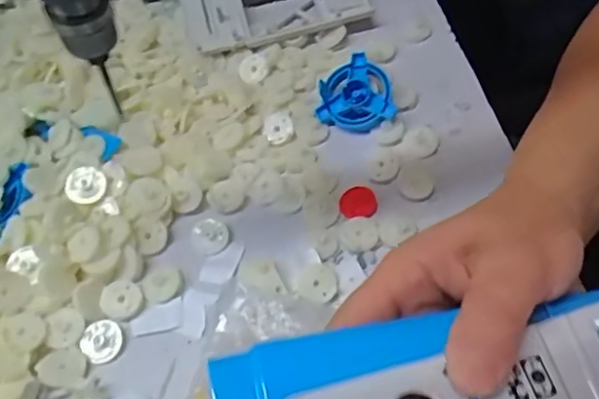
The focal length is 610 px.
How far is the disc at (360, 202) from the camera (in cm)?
38.7
